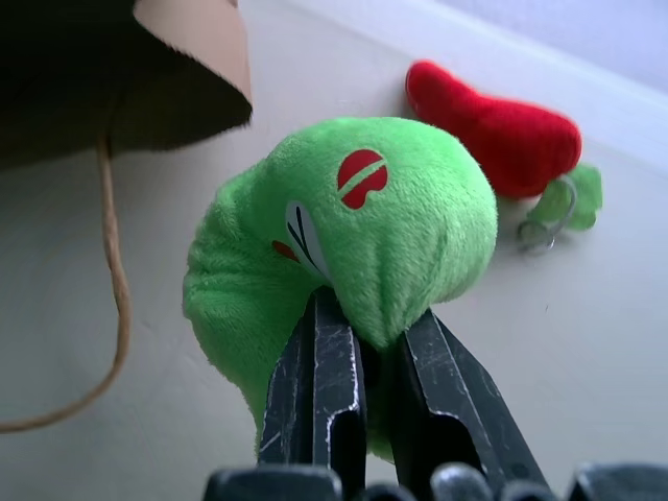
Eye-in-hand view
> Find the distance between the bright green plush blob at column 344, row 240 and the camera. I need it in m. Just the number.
0.079
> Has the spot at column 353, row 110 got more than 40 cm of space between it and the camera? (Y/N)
N
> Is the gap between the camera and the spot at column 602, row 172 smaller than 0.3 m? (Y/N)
Y
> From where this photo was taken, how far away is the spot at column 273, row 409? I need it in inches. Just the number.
2.4
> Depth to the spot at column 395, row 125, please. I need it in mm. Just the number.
88
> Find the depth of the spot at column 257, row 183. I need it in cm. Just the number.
10.8
